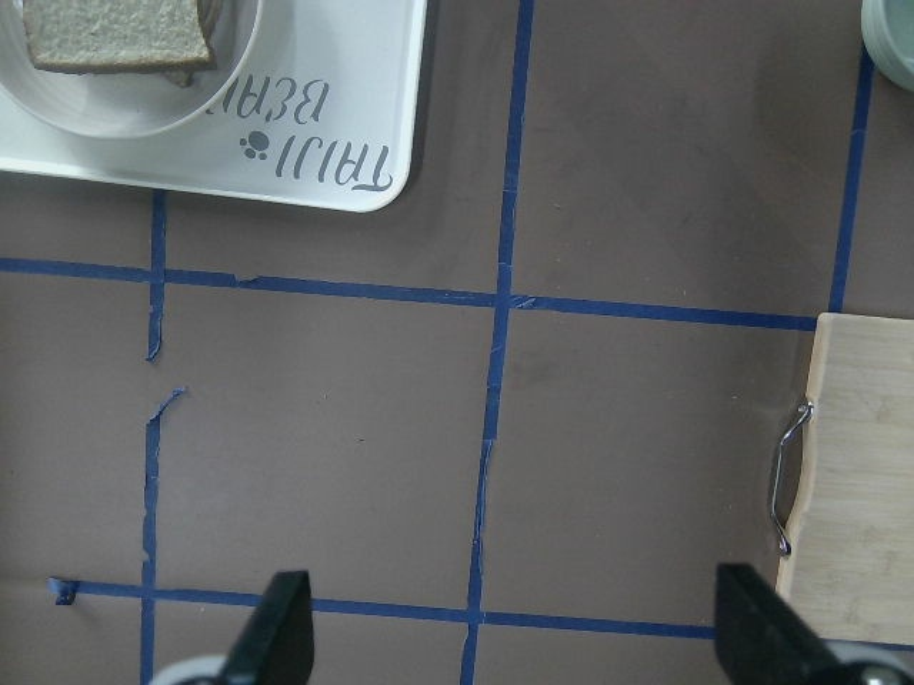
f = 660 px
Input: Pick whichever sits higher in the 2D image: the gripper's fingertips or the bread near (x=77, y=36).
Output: the bread near (x=77, y=36)
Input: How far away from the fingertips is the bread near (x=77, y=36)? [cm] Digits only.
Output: 43.1
